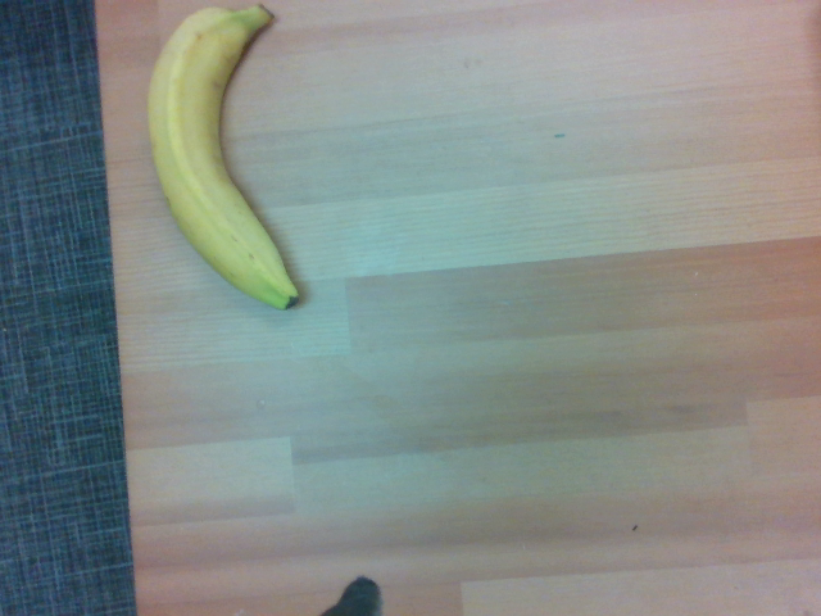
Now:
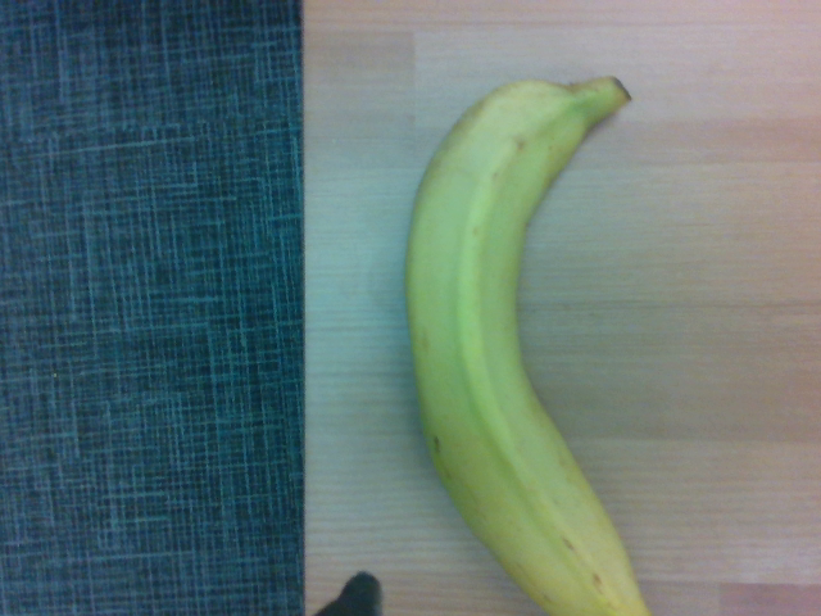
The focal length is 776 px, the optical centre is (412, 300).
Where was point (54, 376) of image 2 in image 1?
[4, 330]
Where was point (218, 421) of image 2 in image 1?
hidden
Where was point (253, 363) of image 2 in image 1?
hidden
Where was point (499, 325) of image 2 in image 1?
[196, 134]
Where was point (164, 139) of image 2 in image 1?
[78, 135]
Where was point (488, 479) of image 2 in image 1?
[192, 213]
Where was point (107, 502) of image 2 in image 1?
[52, 427]
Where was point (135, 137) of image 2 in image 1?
[55, 136]
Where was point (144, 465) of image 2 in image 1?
[80, 394]
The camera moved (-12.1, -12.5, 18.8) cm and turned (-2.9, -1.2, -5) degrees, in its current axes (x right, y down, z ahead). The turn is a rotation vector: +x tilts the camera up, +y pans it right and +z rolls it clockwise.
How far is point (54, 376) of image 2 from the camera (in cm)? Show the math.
Match in image 1: (4, 330)
Lens distortion: small
With the camera's turn undone = (4, 330) rotated by (2.9, 1.2, 5) degrees = (25, 256)
Shift in y = 256 - 376 = -120 px
Pixels from centre = 256 - 300 = -44 px
Depth = (focal length · move down - pixels from centre · move ahead) / shift = (776 · (-12.5) - (-44) · 18.8) / (-120) = (-9700 - (-827.2)) / (-120) = -8872.8 / (-120) = 73.9 cm
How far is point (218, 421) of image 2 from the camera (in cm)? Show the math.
Match in image 1: hidden, so can't triangulate
Depth ≈ 72.9 cm
